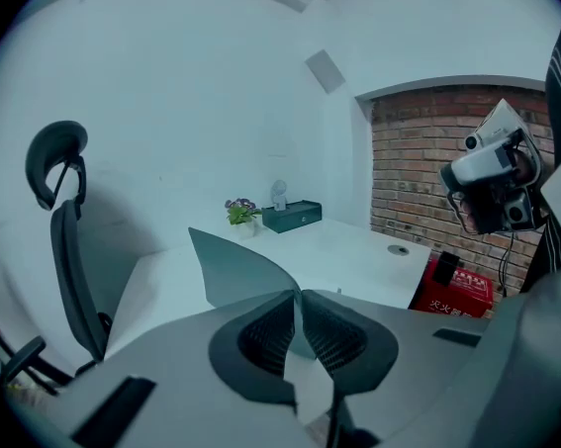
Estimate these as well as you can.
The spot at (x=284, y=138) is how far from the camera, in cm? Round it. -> approximately 62 cm
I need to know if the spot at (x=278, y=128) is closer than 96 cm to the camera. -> yes
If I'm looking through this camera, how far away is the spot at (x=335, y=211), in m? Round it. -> approximately 0.85 m
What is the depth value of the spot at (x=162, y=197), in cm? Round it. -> approximately 44 cm
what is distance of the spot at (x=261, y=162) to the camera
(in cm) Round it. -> approximately 60 cm
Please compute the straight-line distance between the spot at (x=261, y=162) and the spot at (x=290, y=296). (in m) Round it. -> approximately 0.60 m
